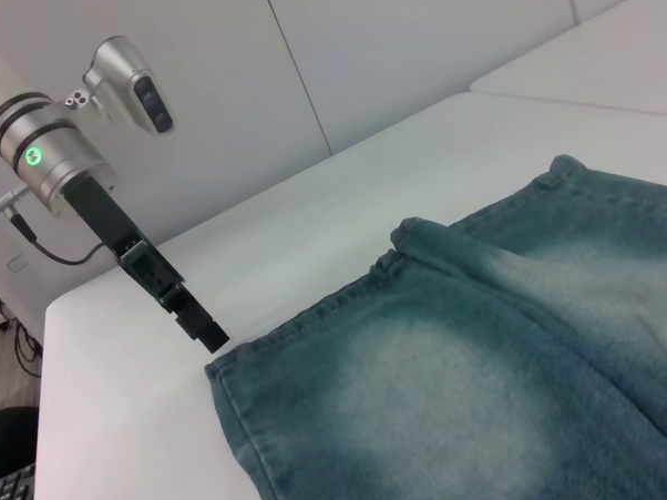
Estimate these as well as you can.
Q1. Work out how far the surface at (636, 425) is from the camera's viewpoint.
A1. 31.2 centimetres.

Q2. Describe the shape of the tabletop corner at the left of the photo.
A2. Rounded

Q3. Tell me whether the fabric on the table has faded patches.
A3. Yes, the fabric has paler, faded patches.

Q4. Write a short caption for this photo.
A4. Robot arm reaching toward denim on a white table

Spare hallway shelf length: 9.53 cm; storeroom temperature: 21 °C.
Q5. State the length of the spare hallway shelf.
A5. The spare hallway shelf is 9.53 cm long.

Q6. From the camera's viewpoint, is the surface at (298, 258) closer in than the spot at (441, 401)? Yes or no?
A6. No.

